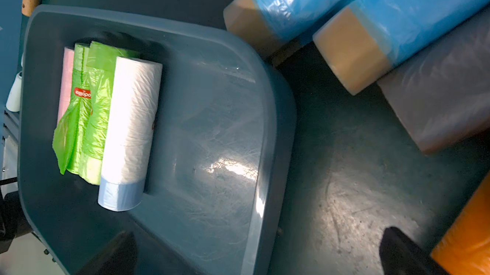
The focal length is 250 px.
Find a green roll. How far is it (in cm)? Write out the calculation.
Position in the image: (104, 54)
Edges: (79, 165), (115, 47)
Apparent size = sqrt((115 - 79)**2 + (165 - 47)**2) = 123 px
Physical size ~ 13.8 cm
Depth = focal length * physical size / apparent size = 250 * 13.8 / 123 = 28.0 cm
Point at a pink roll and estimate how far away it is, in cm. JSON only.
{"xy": [67, 74], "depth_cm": 31.6}
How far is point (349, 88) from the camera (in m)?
0.14
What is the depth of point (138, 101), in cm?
24.7
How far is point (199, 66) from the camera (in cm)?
24.6
